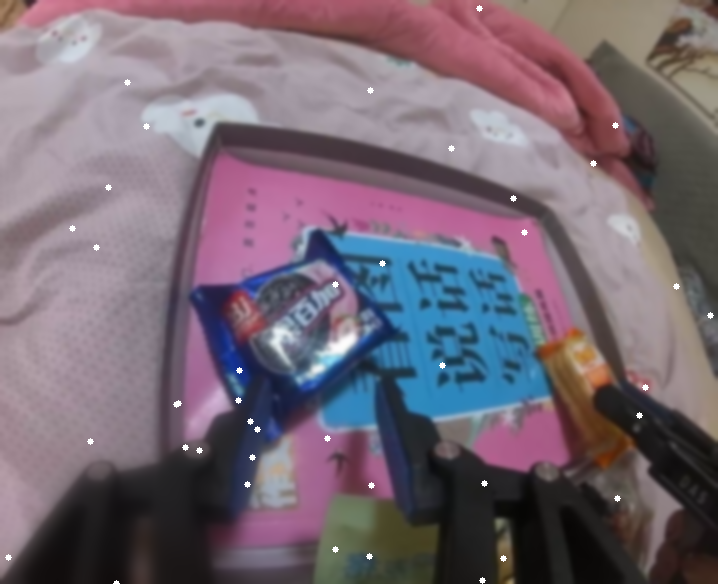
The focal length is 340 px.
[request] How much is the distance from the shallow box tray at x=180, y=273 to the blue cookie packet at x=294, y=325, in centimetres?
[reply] Approximately 5.2 centimeters.
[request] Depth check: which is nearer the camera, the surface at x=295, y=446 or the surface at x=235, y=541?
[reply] The surface at x=235, y=541.
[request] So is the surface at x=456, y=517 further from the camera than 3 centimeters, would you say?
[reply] Yes.
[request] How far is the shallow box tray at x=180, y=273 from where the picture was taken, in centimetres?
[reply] Approximately 12.5 centimeters.
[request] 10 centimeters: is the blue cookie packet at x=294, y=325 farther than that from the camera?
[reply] Yes.
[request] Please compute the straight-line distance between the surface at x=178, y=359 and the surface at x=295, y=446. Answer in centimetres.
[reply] Approximately 5.9 centimeters.
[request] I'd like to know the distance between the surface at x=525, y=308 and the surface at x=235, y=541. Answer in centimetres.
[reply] Approximately 23.2 centimeters.
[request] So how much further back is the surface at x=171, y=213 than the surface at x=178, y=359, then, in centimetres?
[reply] Approximately 3.9 centimeters.
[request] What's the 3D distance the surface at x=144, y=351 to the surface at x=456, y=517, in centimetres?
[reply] Approximately 12.7 centimeters.
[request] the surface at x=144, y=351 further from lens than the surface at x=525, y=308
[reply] No.
